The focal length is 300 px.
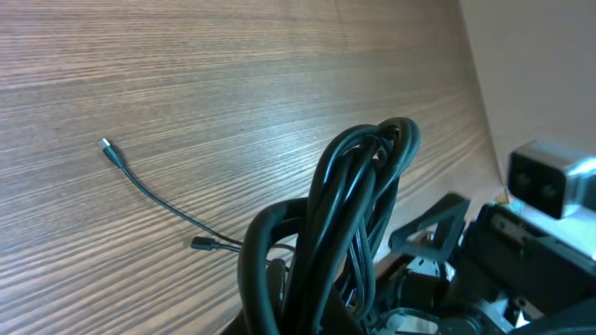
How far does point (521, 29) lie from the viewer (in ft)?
2.206

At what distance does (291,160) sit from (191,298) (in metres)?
0.191

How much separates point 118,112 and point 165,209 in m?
0.099

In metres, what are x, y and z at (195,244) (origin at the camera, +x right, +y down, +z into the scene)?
(-0.104, 0.076, 0.302)

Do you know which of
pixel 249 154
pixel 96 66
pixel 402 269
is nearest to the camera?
pixel 96 66

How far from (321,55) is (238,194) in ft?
0.785

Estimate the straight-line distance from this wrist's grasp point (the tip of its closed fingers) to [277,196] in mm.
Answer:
274

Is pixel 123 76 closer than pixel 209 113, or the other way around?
pixel 123 76

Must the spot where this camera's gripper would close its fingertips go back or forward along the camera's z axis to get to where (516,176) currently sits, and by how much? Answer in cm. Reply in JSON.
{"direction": "forward", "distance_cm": 12.0}

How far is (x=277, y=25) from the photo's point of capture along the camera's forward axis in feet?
1.289

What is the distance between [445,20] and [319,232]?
2.548 feet

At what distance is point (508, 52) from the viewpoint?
702 mm

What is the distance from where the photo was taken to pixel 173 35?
1.019 feet

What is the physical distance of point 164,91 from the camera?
29.9cm

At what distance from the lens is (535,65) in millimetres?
673

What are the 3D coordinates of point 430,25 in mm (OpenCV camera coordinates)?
(284, -307, 644)

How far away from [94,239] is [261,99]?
224 mm

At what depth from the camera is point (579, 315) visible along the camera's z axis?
0.537 feet

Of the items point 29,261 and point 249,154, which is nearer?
point 29,261

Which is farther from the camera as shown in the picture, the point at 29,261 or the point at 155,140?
the point at 155,140

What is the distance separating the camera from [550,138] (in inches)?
27.44

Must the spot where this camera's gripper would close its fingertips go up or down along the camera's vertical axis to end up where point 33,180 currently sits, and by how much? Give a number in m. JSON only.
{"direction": "up", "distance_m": 0.024}

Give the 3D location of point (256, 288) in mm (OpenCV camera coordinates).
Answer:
(-10, 27, 69)

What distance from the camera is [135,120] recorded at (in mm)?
281

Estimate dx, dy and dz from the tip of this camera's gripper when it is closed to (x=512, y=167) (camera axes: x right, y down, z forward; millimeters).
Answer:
(156, -35, 121)

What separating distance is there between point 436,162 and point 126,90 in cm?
54.8

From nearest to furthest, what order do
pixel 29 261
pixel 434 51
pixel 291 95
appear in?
pixel 29 261 < pixel 291 95 < pixel 434 51
